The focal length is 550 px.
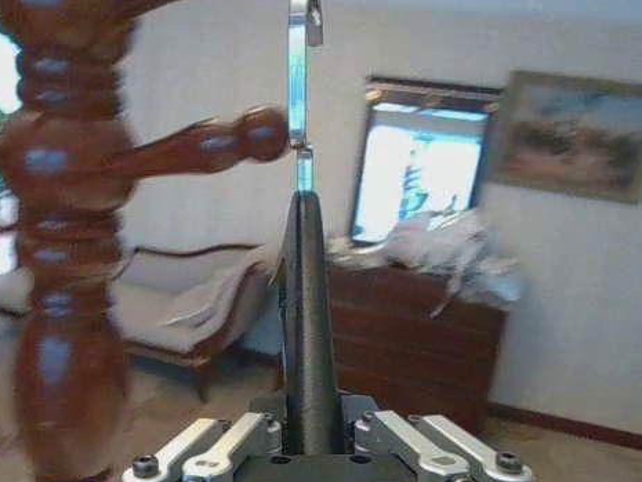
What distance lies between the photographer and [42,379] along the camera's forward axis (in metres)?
0.34

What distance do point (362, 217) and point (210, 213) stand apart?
1.00m

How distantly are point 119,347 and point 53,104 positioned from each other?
0.549 ft

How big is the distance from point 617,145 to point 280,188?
74.75 inches

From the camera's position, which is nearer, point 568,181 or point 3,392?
point 3,392

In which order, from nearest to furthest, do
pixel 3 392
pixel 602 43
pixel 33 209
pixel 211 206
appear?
pixel 33 209 < pixel 3 392 < pixel 602 43 < pixel 211 206

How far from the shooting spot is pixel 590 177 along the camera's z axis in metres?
3.14

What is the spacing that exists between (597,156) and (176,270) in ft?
8.49

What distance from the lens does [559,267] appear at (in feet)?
10.59

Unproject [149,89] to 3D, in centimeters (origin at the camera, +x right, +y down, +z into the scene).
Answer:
(-111.8, -98.7, 354.8)

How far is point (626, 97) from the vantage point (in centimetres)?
307.1

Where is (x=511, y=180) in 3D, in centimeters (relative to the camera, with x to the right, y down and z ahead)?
(107.8, -33.9, 321.6)

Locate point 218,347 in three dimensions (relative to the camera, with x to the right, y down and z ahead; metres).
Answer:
(-0.550, 0.573, 2.865)

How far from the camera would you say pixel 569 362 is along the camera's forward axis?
3273mm

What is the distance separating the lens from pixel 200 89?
348.6cm

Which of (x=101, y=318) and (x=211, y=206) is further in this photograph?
(x=211, y=206)

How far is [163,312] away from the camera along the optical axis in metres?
3.07

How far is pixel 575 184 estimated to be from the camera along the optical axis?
3.16 m

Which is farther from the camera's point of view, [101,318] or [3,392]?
[3,392]

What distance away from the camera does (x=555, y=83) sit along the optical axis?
122.94 inches

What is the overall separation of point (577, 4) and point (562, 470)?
2.46 m

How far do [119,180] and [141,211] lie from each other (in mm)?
3501

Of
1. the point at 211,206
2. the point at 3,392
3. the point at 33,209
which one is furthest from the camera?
the point at 211,206
